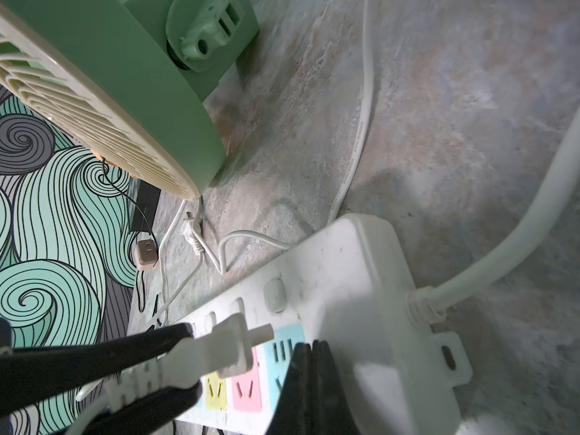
Prompt: Determine whether point (x=338, y=261) or point (x=176, y=78) is closer to the camera.
Response: Point (x=338, y=261) is closer.

Prompt: Estimate, in the real 3D scene, the distance from the power strip @ (x=347, y=263) to point (x=262, y=110). (in meters)
Response: Looks like 0.172 m.

Prompt: Need the farther of the power strip @ (x=347, y=263) and point (x=44, y=193) from the camera.
Response: That would be point (x=44, y=193).

Prompt: Point (x=262, y=110) and point (x=415, y=201): which of them is farther from the lens?
Response: Point (x=262, y=110) is further away.

Prompt: Estimate depth: point (x=531, y=96). (in meters)
Response: Roughly 0.076 m.

Prompt: What is the distance between the camera and point (x=466, y=120), in meters?
Response: Close to 0.091 m.

